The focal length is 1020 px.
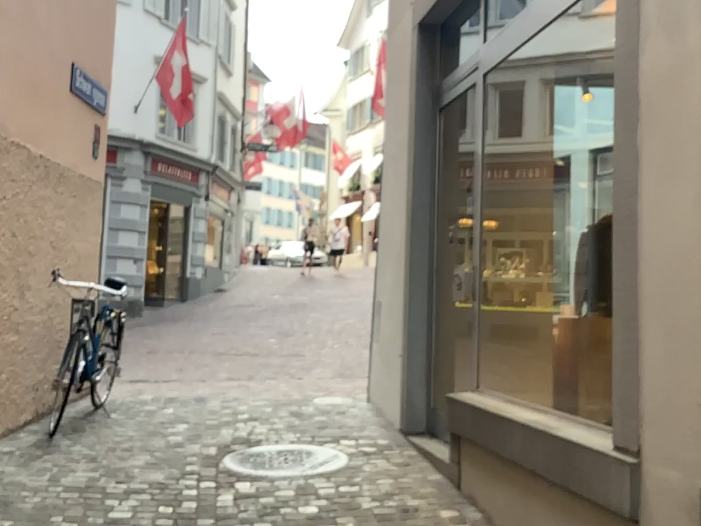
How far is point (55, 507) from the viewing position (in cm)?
467

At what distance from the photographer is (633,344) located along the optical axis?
10.5 ft

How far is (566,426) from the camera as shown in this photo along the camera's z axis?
3.83 meters

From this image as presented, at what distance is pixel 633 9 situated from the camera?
10.8 feet

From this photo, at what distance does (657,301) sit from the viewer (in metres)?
3.06

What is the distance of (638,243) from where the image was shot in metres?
3.20

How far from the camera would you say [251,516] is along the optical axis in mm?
4643

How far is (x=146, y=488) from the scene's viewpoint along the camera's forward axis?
505 centimetres

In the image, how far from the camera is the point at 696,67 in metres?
2.84
